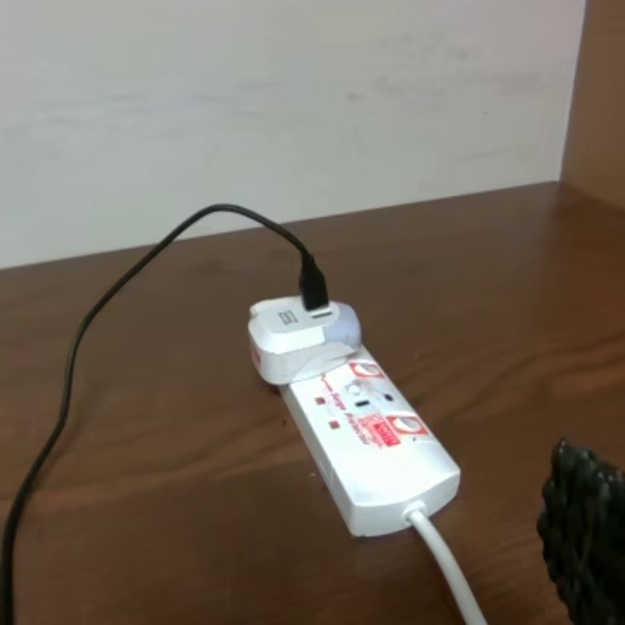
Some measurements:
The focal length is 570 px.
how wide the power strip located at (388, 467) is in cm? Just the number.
6.3
